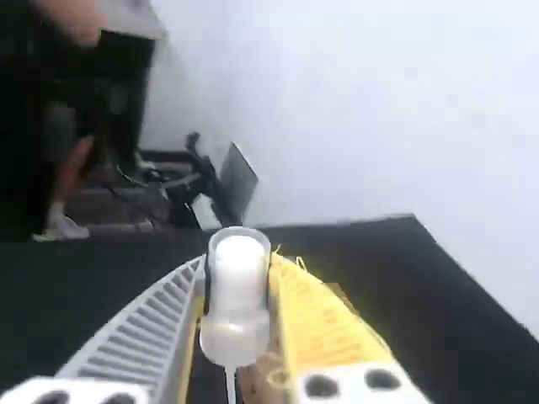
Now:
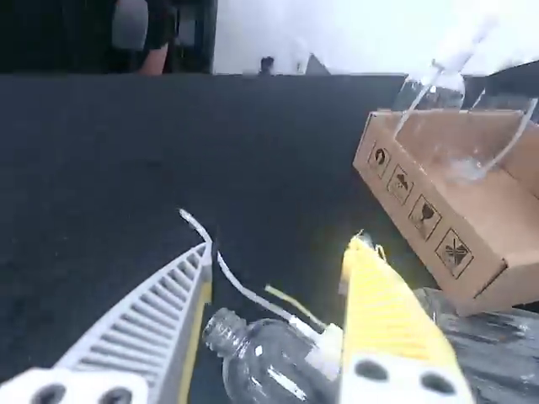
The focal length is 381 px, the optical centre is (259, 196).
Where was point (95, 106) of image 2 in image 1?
[19, 285]
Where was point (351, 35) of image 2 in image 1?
[265, 139]
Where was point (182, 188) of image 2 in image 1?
hidden
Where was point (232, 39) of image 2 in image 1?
[162, 117]
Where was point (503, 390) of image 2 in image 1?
out of view
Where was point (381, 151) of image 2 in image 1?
hidden
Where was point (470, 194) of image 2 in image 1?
hidden
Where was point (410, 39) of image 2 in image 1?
[308, 157]
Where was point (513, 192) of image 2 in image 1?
hidden
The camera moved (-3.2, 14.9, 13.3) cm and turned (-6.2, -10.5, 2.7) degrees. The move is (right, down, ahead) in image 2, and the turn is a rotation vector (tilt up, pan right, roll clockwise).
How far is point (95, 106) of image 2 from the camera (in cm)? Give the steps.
In image 1: (19, 285)
Lens distortion: small
Without the rotation = (19, 285) rotated by (6.2, 10.5, -2.7) degrees = (114, 245)
Parallax in y = 245 − 106 = 139 px
Pixels from centre = 245 − 196 = 49 px
Depth = (focal length × move down − pixels from centre × move ahead) ÷ parallax = (381 × 14.9 − 49 × 13.3) ÷ 139 = (5676.9 − 651.7) ÷ 139 = 5025.2 ÷ 139 = 36.2 cm
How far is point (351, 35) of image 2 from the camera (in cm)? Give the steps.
In image 1: (265, 139)
Lens distortion: small
Without the rotation = (265, 139) rotated by (6.2, 10.5, -2.7) degrees = (333, 92)
Parallax in y = 92 − 35 = 57 px
Pixels from centre = 92 − 196 = -104 px
Depth = (focal length × move down − pixels from centre × move ahead) ÷ parallax = (381 × 14.9 − (-104) × 13.3) ÷ 57 = (5676.9 − (-1383.2)) ÷ 57 = 7060.1 ÷ 57 = 123.9 cm
